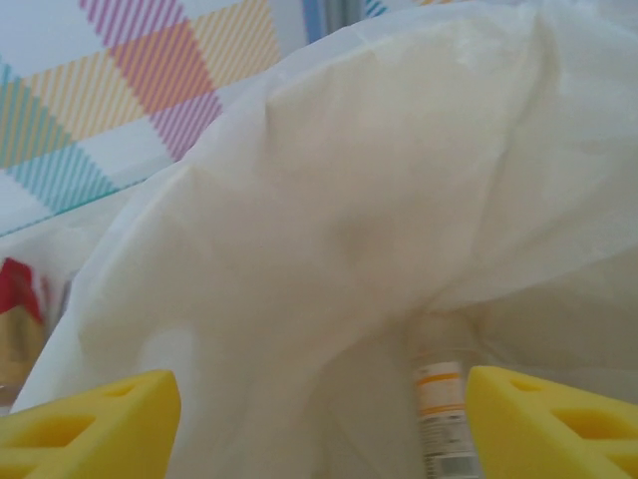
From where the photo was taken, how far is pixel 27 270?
1.398ft

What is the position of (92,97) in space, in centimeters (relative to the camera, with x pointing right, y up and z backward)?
(-24.3, 15.7, -42.5)

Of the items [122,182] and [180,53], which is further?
[122,182]

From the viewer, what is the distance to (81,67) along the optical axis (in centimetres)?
39.8

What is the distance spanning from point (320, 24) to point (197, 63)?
153 mm

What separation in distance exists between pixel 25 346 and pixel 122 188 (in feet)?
0.776

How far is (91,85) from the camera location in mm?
416

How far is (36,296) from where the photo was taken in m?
0.423

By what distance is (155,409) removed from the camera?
8.2 cm

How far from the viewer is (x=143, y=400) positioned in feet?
0.250

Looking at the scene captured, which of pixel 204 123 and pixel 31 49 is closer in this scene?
pixel 31 49

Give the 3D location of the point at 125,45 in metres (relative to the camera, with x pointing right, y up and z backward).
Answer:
(-0.194, 0.201, -0.398)

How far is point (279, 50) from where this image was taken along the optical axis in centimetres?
47.2

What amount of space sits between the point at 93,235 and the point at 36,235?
8.0cm

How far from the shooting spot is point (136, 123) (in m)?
0.471

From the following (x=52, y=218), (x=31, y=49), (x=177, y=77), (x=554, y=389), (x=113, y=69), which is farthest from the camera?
(x=52, y=218)

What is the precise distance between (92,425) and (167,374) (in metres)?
0.023
